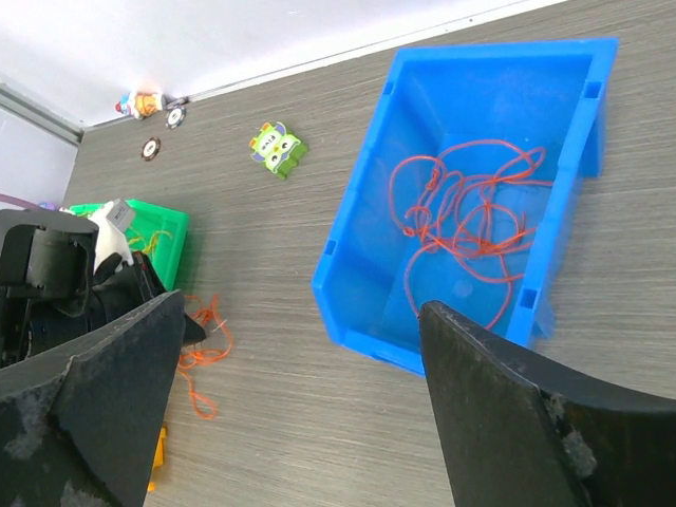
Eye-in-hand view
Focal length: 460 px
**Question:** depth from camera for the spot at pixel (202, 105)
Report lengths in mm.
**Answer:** 661

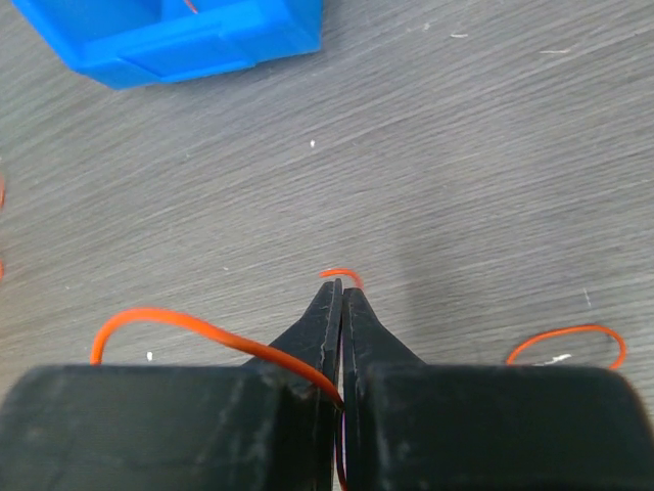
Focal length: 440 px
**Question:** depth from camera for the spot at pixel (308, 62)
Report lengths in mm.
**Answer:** 262

